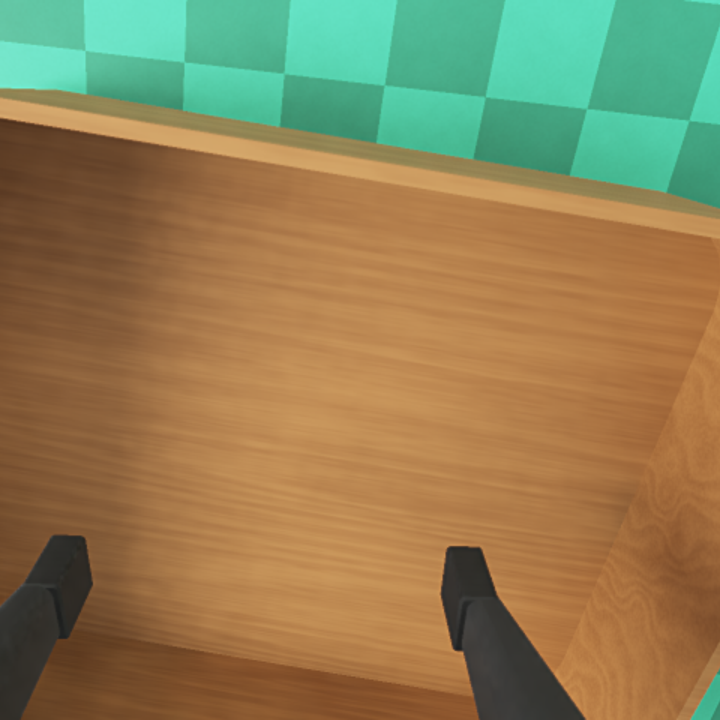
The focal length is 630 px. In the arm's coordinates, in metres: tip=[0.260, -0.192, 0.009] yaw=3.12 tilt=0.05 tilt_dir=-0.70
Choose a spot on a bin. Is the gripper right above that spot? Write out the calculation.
Bin: pixel (308, 404)
Where the gripper would land: (285, 450)
Gap right in the picture ≈ 0.007 m
Gap up in the picture ≈ 0.015 m
Picture right, in the arm's axes = (cos(yaw), sin(yaw)) = (cos(3.12), sin(3.12)) = (-1.000, 0.022)
Picture up, in the arm's axes = (-sin(yaw), cos(yaw)) = (-0.022, -1.000)
Move = gap right × picture right + gap up × picture up = 0.007 × (-1.000, 0.022) + 0.015 × (-0.022, -1.000) = (-0.007, -0.015) m
New position = tip + move = (0.260, -0.192) + (-0.007, -0.015) = (0.253, -0.207) m
Distance to move = √((-0.007)² + (-0.015)²) = 0.017 m
Lined up (within 0.02 m)? 0.017 < 0.02, so yes
